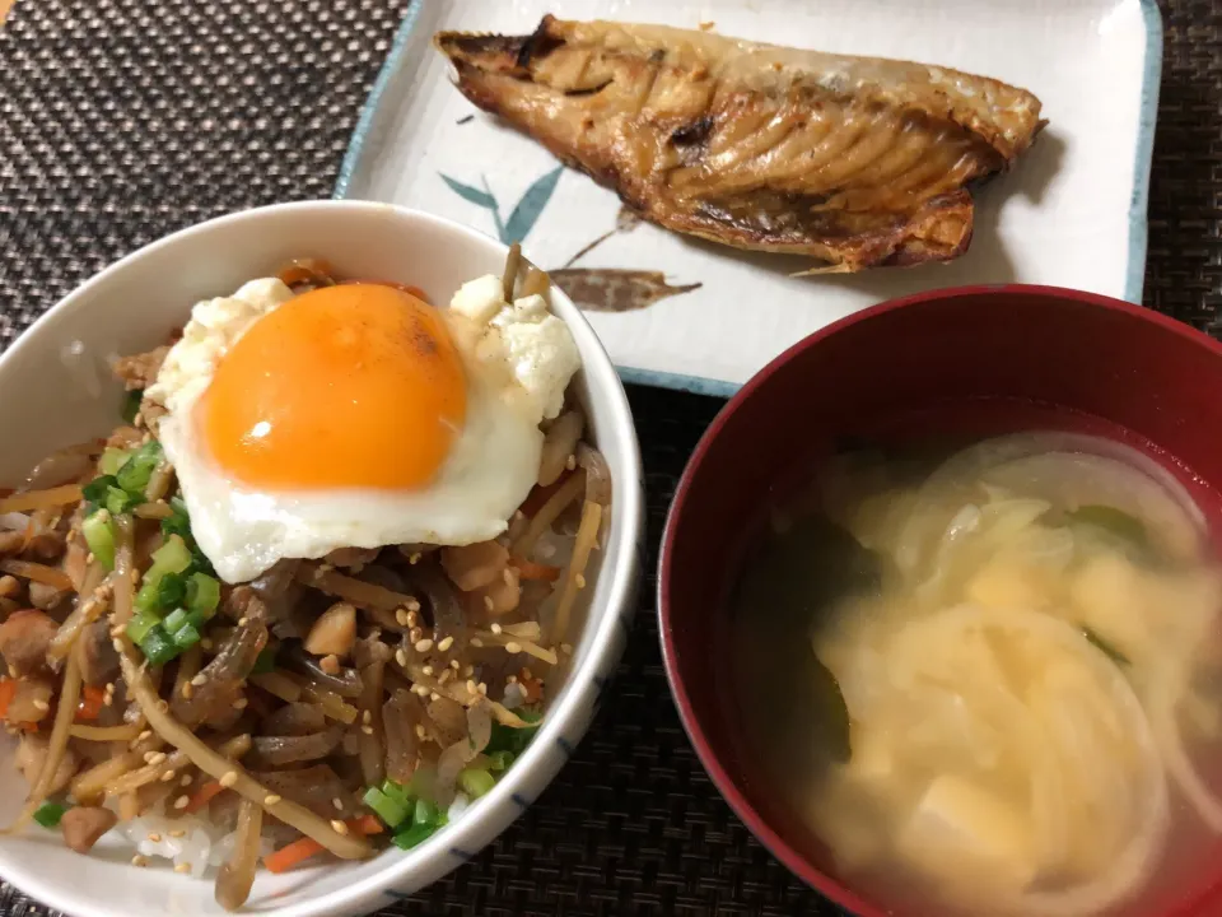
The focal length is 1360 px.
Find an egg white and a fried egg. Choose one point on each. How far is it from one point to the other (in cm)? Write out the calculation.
Egg white: pixel (367, 513), depth: about 26.9 cm
Fried egg: pixel (357, 418), depth: about 27.1 cm
Difference in the image plane: about 1.9 cm
Depth difference = 27.1 - 26.9 = 0.2 cm
Straight-line distance = sqrt(difference in the image plane^2 + depth difference^2) = sqrt(1.9^2 + 0.2^2) = 1.9 cm
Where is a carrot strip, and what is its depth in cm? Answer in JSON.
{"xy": [313, 846], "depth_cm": 27.0}
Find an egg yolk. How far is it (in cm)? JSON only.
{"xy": [337, 394], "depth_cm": 27.2}
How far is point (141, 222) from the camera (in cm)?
38.2
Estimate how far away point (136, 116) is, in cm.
40.0
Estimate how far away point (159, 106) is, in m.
0.401
